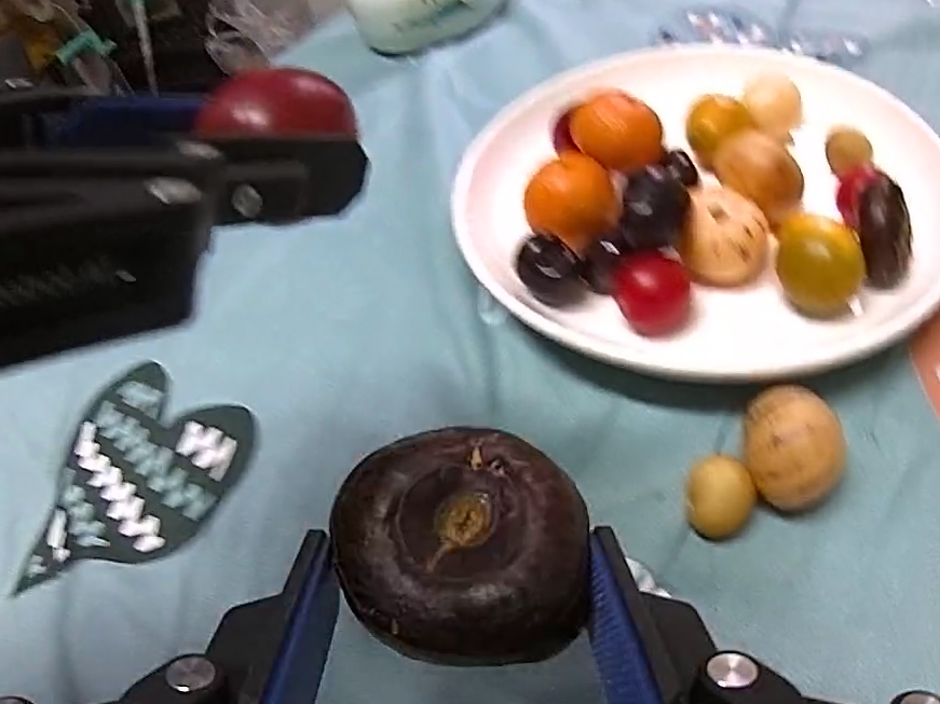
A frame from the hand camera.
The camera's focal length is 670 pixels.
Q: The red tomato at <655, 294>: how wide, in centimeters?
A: The real width of the red tomato at <655, 294> is roughly 3.1 centimeters.
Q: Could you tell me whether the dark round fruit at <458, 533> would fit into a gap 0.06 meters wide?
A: Yep
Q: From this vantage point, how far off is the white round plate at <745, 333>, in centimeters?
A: The range from the camera to the white round plate at <745, 333> is 25.7 centimeters.
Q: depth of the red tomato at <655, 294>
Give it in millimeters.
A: Measured from the camera, the red tomato at <655, 294> is 254 millimeters away.
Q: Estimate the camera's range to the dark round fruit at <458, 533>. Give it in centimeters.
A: From the lens, the dark round fruit at <458, 533> is about 11.0 centimeters away.
